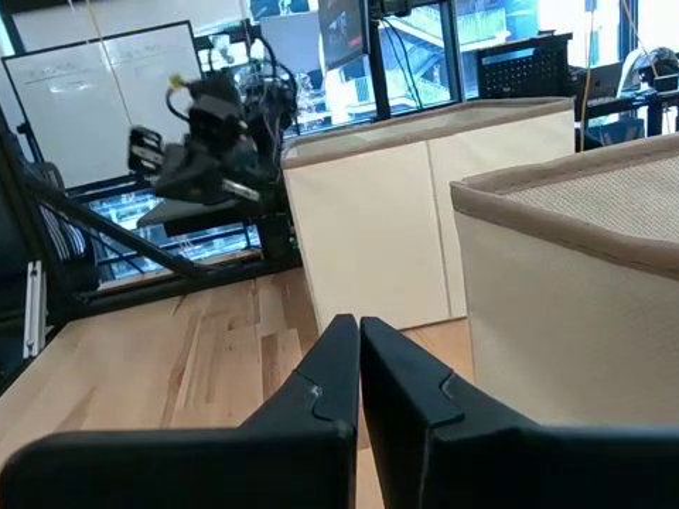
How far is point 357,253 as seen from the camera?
0.47 meters

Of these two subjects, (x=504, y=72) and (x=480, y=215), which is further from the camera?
(x=504, y=72)

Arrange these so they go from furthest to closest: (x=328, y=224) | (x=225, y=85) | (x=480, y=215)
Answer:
(x=225, y=85), (x=328, y=224), (x=480, y=215)

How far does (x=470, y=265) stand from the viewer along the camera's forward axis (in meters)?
0.21

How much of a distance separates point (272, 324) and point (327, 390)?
1.741 ft

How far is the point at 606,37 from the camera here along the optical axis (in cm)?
313.4

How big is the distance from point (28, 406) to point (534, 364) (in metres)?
0.55

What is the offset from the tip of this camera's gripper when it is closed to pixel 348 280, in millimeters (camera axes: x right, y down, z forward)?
(2, 8, 367)

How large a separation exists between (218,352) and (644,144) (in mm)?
469

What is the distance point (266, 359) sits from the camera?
50.3 cm

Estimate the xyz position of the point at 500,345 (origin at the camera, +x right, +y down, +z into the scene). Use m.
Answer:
(0.071, 0.040, 0.205)

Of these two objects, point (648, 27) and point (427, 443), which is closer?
point (427, 443)

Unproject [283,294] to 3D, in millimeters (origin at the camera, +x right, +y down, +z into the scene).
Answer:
(-83, 60, 677)

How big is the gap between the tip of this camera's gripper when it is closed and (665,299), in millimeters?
81

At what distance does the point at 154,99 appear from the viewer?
9.817ft

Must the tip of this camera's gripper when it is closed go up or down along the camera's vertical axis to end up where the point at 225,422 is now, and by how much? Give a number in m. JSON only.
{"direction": "down", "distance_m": 0.133}

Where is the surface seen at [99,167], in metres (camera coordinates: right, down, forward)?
(-1.607, -0.583, 3.000)

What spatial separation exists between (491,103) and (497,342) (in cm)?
55.9

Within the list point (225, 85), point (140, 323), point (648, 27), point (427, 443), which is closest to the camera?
point (427, 443)

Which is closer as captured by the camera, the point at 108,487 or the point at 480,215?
the point at 108,487

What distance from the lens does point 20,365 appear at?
0.60 meters

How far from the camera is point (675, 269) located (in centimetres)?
12.0

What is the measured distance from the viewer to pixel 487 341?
21.2 centimetres

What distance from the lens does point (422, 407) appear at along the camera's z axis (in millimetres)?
65

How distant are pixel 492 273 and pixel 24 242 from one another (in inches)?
29.21

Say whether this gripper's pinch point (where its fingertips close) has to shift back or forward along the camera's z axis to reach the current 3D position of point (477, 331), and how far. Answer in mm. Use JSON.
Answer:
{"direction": "forward", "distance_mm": 107}

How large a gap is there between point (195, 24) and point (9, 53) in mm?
1179
